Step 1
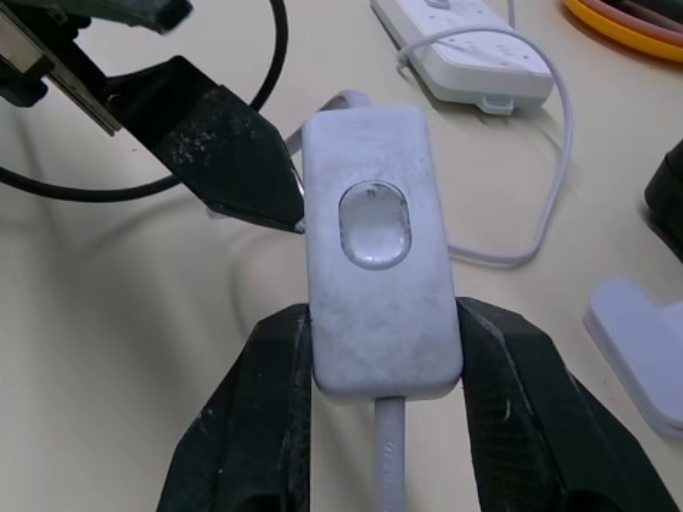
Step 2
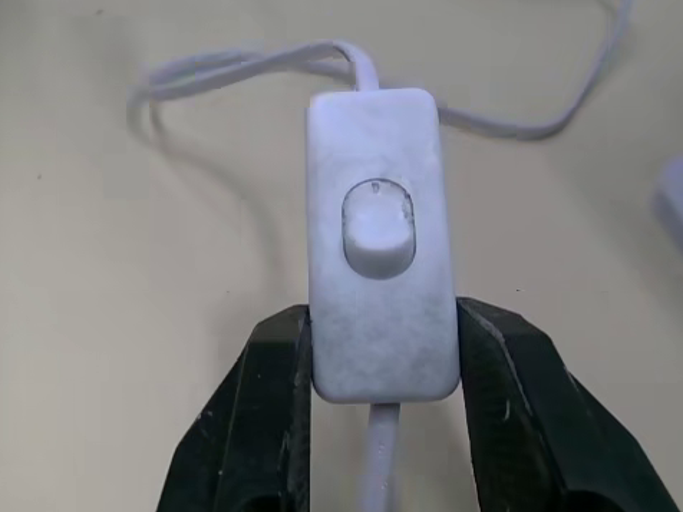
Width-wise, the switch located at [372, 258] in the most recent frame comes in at 1.2 centimeters.
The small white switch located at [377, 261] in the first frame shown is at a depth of 9.6 centimeters.
